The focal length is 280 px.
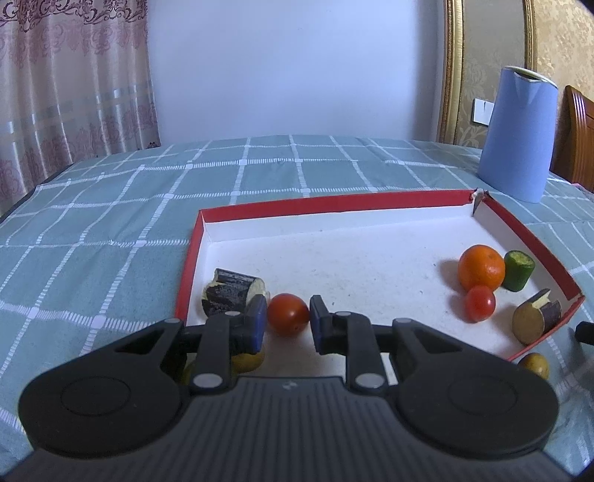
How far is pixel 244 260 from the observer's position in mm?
230

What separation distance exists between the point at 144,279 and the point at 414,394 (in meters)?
0.219

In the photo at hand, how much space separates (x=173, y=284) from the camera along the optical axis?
0.207 meters

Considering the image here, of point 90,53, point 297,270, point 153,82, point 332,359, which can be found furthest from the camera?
point 153,82

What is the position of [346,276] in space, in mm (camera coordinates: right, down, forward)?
(45, 33, 214)

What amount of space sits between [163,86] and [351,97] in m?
0.821

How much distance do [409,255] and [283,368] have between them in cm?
15.1

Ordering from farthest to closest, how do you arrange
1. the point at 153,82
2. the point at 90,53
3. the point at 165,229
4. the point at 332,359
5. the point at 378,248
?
the point at 153,82 → the point at 90,53 → the point at 165,229 → the point at 378,248 → the point at 332,359

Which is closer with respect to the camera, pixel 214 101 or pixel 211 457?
pixel 211 457

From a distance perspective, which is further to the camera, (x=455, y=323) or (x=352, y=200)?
(x=352, y=200)

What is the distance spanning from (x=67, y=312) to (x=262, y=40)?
3.517 ft

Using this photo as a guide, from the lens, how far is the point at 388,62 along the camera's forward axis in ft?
2.731

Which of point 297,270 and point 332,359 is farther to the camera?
point 297,270

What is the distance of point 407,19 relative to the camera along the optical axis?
71.6 cm

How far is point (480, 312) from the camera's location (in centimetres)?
15.9

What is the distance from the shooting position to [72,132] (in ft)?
2.263

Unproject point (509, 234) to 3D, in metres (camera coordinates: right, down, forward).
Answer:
(0.240, 0.000, 0.233)

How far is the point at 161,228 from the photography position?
0.275 meters

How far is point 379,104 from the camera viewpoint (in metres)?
0.929

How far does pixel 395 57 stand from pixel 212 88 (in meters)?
0.740

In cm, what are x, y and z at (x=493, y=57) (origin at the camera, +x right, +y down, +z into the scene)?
(72.4, -63.2, 62.3)

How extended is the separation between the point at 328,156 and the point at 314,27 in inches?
28.38

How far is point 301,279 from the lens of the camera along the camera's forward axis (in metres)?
0.211
